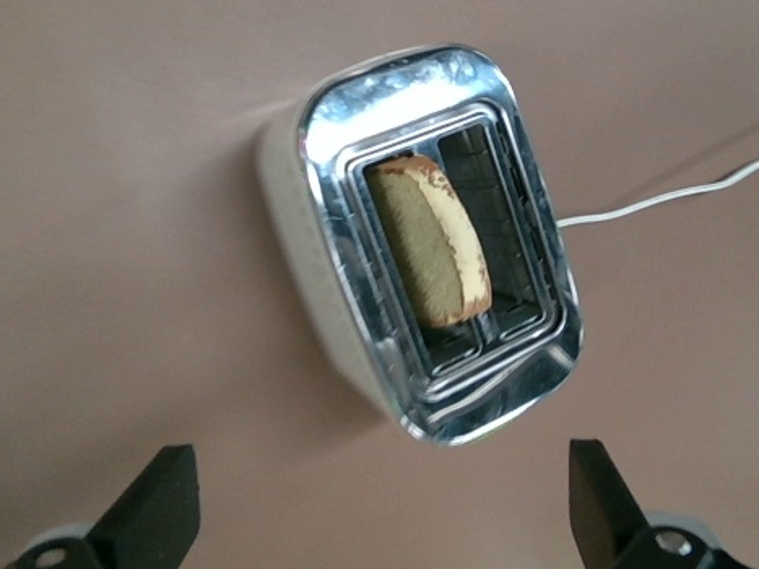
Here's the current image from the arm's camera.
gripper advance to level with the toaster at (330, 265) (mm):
215
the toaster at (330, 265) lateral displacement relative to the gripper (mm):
left: 44
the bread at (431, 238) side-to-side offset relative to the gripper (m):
right: 0.016
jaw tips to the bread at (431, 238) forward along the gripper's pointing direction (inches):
8.1
